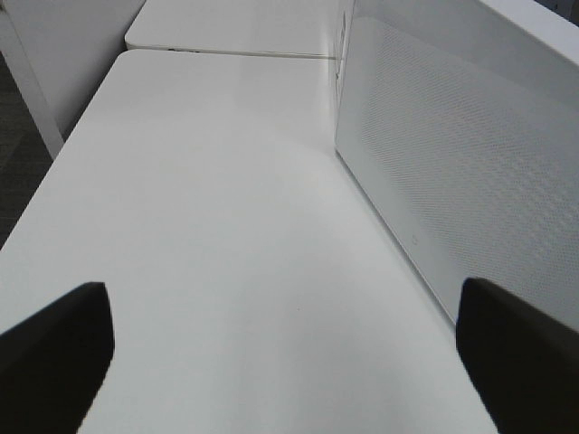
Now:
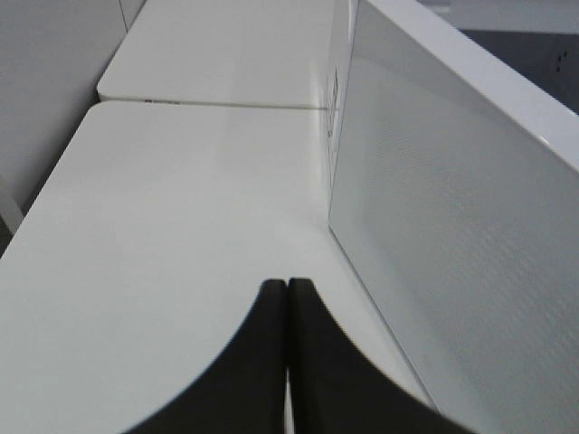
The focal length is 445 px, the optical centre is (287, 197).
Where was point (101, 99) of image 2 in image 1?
[129, 47]
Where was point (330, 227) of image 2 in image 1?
[337, 150]
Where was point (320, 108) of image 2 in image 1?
[329, 58]
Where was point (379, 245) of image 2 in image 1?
[378, 152]
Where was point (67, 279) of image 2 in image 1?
[107, 187]
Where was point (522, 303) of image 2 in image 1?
[489, 158]
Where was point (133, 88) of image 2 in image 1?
[157, 39]
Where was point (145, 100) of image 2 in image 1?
[168, 49]
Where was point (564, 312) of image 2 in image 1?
[518, 153]
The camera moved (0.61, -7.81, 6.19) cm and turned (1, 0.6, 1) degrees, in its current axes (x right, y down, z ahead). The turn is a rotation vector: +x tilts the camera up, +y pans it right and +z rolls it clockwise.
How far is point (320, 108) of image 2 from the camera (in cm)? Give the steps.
Match in image 1: (329, 58)
Lens distortion: small
Without the rotation = (329, 58) rotated by (-1, -0.6, -1) degrees = (322, 66)
Disparity in y = 66 - 108 = -42 px
Pixels from centre = 66 - 197 = -131 px
Depth = (focal length * move down - pixels from centre * move ahead) / disparity = (445 * (-7.81) - (-131) * 6.19) / (-42) = (-3475.45 - (-810.89)) / (-42) = -2664.56 / (-42) = 63.4 cm
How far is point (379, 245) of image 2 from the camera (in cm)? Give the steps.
Match in image 1: (378, 152)
Lens distortion: small
Without the rotation = (378, 152) rotated by (-1, -0.6, -1) degrees = (372, 158)
Disparity in y = 158 - 245 = -87 px
Pixels from centre = 158 - 197 = -39 px
Depth = (focal length * move down - pixels from centre * move ahead) / disparity = (445 * (-7.81) - (-39) * 6.19) / (-87) = (-3475.45 - (-241.41)) / (-87) = -3234.04 / (-87) = 37.2 cm
